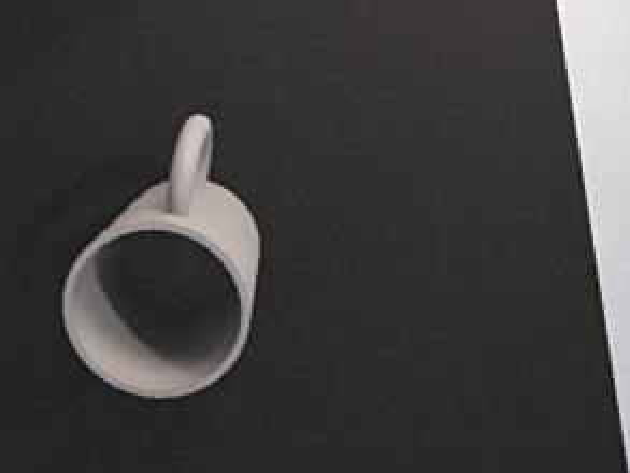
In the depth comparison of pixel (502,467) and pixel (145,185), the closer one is pixel (145,185).
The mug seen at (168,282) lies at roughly 336 mm from the camera.
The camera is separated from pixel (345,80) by 316 mm.
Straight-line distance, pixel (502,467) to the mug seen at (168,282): 208 mm.
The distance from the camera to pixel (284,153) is 324 mm.
